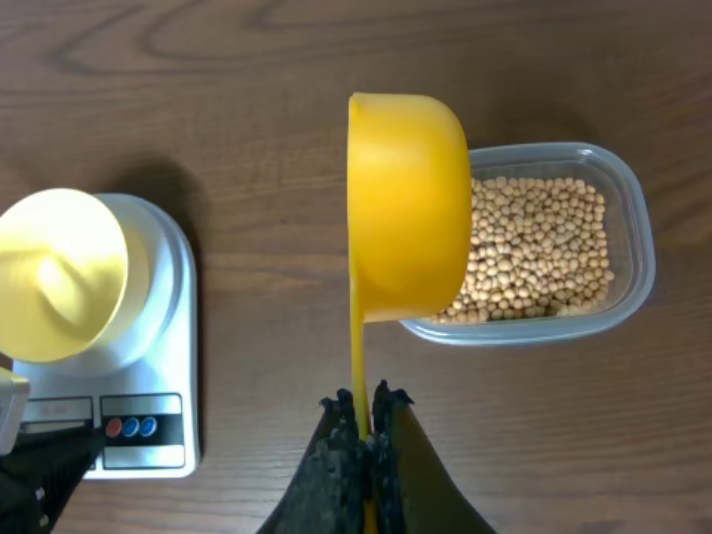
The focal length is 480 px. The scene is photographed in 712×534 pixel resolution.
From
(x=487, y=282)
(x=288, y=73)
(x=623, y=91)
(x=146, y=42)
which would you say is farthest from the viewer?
(x=146, y=42)

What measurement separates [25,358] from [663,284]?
0.437 metres

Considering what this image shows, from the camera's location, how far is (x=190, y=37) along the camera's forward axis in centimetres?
43.5

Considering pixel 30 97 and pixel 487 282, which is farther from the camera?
pixel 30 97

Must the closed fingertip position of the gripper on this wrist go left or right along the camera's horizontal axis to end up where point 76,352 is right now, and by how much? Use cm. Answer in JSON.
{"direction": "left", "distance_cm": 17.8}

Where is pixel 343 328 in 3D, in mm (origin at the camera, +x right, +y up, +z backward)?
(-10, -47, -367)

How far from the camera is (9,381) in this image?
0.812 feet

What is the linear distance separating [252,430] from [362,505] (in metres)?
0.321

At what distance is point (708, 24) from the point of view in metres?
0.367

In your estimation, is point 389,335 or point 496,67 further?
point 496,67

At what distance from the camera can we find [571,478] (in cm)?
32.4

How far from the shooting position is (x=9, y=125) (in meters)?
0.449

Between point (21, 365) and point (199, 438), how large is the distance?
6.05 inches

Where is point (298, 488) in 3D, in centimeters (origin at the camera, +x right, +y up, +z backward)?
(-0.8, -3.1, -6.8)

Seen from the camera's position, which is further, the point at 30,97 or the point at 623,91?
the point at 30,97

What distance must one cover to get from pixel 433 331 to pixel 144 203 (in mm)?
251

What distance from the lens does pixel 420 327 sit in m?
0.290

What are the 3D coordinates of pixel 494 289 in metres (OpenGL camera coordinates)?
(0.086, -0.014, -0.300)

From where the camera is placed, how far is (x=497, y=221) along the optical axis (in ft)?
1.020

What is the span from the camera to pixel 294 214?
0.389 m

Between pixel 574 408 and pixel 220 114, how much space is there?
1.194 ft

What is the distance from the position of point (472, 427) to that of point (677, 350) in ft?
0.490

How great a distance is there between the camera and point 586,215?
0.314 m

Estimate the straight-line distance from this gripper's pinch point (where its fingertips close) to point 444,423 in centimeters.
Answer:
26.8

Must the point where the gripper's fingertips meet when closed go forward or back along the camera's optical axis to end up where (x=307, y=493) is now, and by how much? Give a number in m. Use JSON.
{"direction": "back", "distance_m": 0.029}

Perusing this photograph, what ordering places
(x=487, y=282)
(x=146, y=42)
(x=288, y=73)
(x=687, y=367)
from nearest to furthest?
(x=487, y=282), (x=687, y=367), (x=288, y=73), (x=146, y=42)

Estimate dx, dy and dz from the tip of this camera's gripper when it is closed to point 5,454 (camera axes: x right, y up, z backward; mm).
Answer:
(-186, -66, -159)
